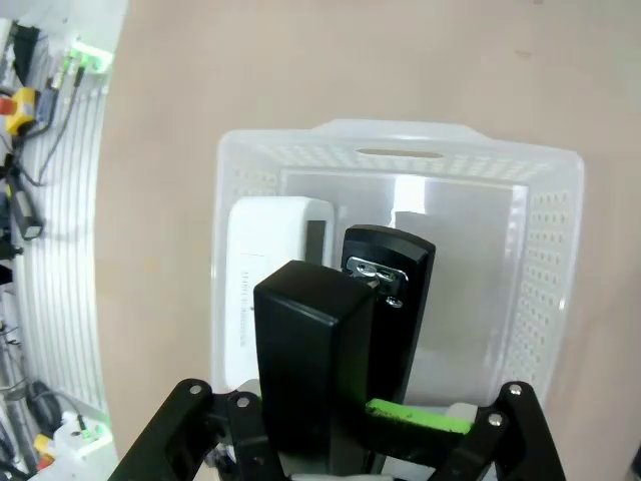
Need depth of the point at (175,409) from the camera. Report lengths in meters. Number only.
0.095

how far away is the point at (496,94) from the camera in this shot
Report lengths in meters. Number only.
0.214

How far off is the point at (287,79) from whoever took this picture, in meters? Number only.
0.273

